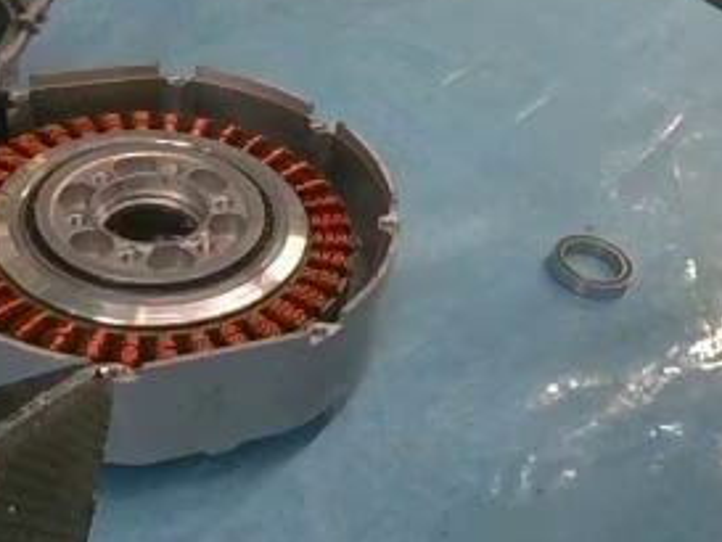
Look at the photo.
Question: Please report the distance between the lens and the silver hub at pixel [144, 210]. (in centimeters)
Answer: It's about 20.3 cm away.

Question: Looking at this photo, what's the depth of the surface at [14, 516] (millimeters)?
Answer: It's about 80 mm away.

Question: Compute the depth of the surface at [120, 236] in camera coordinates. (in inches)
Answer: I'd say 7.9 in.

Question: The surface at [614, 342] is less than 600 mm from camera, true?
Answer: Yes

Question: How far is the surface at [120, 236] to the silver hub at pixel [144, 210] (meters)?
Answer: approx 0.007 m

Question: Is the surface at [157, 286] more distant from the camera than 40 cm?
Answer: No

